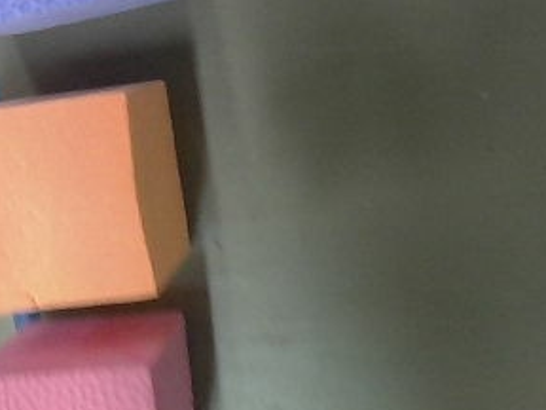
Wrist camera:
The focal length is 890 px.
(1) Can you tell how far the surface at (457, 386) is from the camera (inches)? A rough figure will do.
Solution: 13 inches
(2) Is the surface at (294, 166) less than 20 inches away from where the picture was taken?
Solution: yes
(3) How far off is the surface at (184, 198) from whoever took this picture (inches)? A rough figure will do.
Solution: 12 inches
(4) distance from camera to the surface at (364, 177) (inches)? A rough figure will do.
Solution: 12 inches
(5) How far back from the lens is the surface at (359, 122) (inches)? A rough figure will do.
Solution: 12 inches
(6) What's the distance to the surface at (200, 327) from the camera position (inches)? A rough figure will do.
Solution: 13 inches
